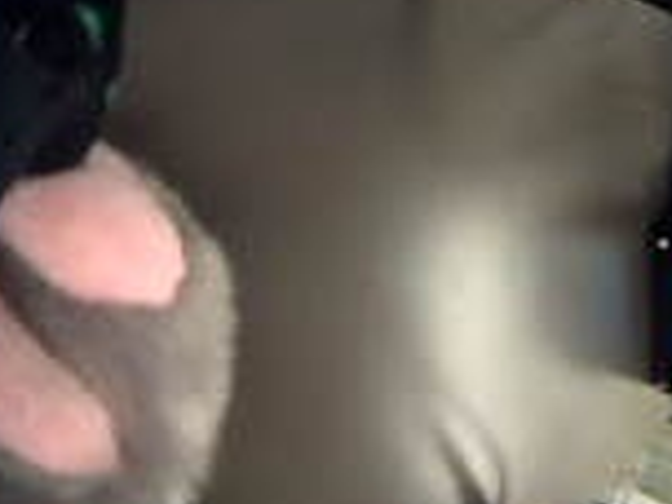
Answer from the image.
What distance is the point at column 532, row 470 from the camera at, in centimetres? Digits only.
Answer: 11.3
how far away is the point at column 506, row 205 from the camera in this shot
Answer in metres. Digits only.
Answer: 0.090
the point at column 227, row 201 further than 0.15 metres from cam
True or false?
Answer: false
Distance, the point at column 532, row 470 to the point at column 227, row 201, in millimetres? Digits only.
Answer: 158
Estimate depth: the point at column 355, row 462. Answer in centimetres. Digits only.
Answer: 8.6
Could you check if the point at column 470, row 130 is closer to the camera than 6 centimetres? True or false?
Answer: false
